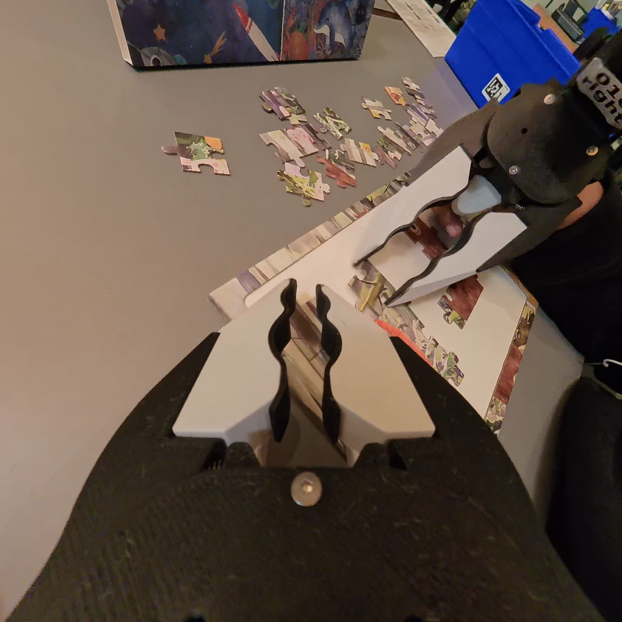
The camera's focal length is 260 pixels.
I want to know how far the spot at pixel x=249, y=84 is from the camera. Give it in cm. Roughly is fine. Roughly 24 cm from the viewpoint.
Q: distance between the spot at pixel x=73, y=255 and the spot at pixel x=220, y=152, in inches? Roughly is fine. About 5 in.
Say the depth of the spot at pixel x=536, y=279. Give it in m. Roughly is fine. Estimated at 0.30 m.
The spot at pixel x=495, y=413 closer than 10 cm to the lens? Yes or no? No.
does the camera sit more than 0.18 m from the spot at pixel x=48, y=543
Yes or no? No.
